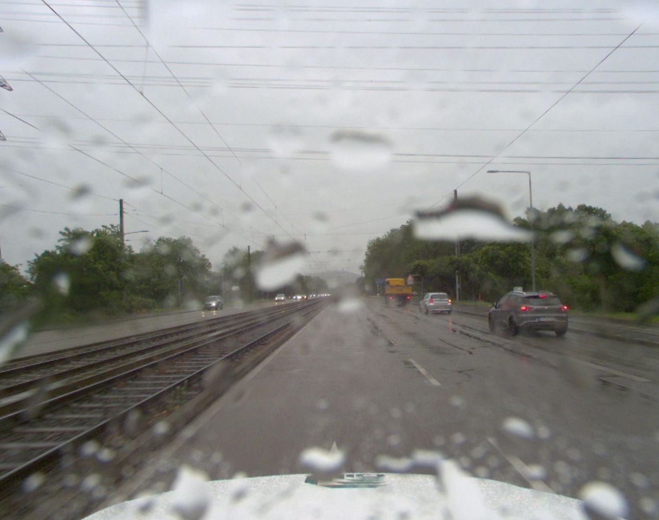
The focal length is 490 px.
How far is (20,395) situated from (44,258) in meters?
37.7

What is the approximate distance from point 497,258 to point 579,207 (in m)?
42.7

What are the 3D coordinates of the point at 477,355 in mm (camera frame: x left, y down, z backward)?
(-3485, 2230, -11326)

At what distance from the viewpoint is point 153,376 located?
10.4 meters

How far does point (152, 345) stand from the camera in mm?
17568

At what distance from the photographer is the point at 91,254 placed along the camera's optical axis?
1629 inches

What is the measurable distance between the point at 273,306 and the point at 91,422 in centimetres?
5133

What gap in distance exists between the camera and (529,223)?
65277mm

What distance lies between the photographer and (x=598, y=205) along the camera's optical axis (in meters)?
69.1

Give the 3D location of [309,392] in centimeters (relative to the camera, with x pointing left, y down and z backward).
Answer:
(31, 201, -738)

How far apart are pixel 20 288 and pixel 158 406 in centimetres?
3746

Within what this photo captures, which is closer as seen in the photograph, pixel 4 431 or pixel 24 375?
pixel 4 431

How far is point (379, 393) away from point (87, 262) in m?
39.6

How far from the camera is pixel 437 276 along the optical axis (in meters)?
54.0

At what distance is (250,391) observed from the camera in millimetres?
7660

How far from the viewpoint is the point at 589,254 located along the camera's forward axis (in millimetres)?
22246

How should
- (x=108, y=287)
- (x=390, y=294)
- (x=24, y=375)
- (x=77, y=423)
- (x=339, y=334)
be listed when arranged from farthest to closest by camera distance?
(x=390, y=294), (x=108, y=287), (x=339, y=334), (x=24, y=375), (x=77, y=423)

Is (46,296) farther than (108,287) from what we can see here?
No

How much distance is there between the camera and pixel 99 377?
991 cm

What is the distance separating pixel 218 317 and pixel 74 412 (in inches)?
1007

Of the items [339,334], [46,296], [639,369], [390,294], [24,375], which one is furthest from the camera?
[390,294]

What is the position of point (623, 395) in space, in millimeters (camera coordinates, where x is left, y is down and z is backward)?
(-4127, 1878, -6686)

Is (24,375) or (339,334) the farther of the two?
(339,334)
